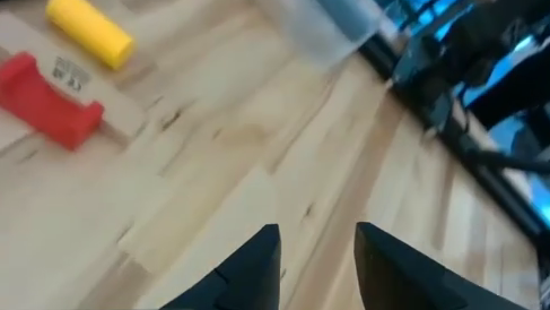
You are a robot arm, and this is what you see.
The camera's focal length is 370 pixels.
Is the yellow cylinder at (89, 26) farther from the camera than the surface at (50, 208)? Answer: Yes.
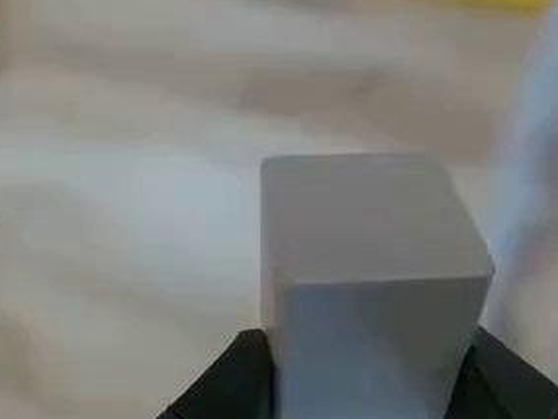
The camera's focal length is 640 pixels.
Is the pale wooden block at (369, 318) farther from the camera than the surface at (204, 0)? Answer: No.
